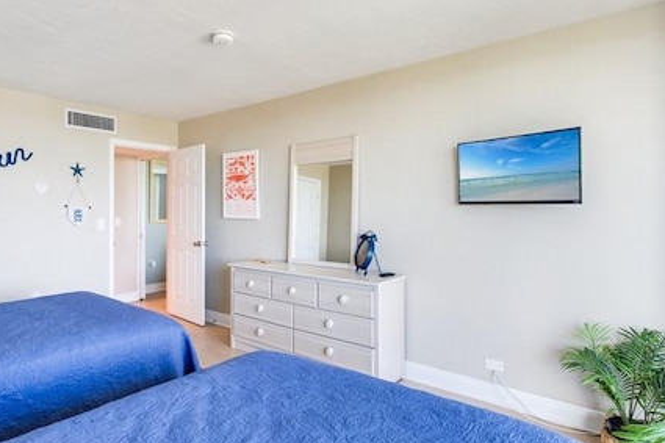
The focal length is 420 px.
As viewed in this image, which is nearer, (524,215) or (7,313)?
(7,313)

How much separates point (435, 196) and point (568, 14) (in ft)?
4.40

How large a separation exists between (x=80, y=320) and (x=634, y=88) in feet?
11.0

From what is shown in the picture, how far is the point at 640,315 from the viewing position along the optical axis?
267cm

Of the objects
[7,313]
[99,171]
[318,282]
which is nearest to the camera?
[7,313]

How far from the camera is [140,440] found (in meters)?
1.13

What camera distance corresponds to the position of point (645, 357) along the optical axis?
2.50 metres

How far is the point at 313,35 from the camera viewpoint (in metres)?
2.68

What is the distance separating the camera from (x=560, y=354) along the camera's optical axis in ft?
9.44

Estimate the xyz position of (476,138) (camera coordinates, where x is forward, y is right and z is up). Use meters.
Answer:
(3.12, 0.97, 0.58)

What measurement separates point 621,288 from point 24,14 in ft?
12.3

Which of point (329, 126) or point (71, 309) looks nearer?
point (71, 309)

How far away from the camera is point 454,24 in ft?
8.73

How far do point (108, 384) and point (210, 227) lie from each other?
2.97 meters

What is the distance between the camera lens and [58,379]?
5.72ft

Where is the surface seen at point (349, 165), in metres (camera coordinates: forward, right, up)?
(3.72, 0.12, 0.49)

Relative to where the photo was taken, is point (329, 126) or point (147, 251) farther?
point (147, 251)

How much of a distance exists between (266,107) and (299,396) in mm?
3338

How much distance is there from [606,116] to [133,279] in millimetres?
5491

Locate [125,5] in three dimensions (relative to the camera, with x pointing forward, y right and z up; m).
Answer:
(2.12, -1.13, 1.18)

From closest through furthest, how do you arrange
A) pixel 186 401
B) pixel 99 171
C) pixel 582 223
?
pixel 186 401 → pixel 582 223 → pixel 99 171

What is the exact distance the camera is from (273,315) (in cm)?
366

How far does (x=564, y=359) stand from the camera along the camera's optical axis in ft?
9.17
